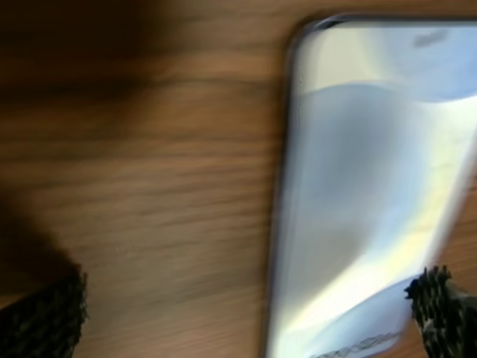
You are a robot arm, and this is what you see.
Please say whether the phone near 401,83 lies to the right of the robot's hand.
yes
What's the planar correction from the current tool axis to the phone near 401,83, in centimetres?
5.1 cm right and 5.5 cm up
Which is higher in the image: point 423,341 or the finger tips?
the finger tips
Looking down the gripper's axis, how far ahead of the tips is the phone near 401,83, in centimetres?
3.3 cm
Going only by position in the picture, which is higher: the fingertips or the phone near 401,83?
the phone near 401,83
